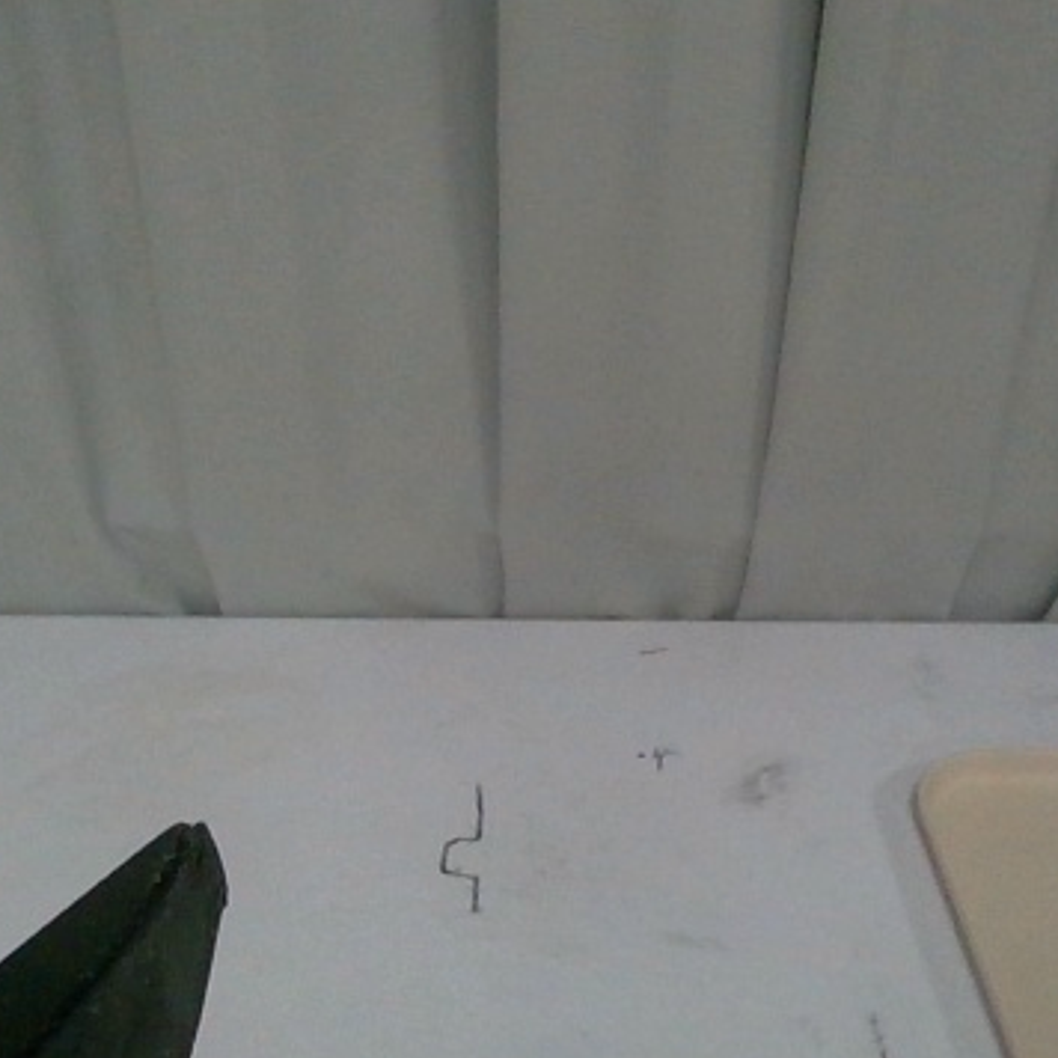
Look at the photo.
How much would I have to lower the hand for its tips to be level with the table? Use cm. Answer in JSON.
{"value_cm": 25.3}

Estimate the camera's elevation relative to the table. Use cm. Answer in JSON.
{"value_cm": 32.2}

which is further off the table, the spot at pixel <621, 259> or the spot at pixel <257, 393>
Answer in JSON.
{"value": "spot at pixel <621, 259>"}

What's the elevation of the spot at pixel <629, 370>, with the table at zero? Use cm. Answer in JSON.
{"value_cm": 14.8}

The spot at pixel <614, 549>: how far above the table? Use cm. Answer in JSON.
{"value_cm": 5.4}

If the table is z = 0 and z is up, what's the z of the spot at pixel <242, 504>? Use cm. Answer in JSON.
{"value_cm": 8.1}

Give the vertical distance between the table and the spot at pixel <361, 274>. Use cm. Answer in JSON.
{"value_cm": 19.0}

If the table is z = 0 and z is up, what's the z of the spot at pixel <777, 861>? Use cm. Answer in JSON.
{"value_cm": 0.0}

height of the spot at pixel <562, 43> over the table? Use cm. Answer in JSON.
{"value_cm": 27.8}

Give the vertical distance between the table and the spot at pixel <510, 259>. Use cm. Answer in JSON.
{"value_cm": 19.7}

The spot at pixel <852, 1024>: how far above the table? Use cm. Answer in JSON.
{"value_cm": 0.0}

